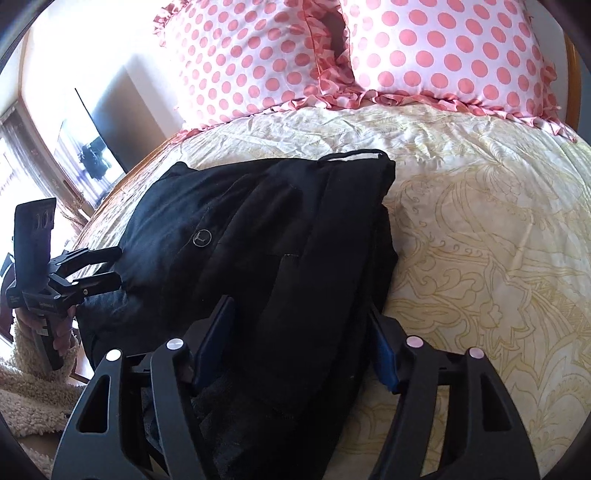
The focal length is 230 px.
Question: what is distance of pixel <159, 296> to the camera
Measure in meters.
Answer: 0.145 m

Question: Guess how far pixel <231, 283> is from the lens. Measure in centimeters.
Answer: 13.1 cm

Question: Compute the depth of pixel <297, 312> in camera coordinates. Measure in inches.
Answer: 4.0 in

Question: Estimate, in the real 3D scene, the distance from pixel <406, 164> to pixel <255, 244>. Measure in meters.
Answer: 0.167 m

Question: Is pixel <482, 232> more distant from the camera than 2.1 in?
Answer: yes

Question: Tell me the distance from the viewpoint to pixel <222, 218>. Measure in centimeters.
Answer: 16.7 cm

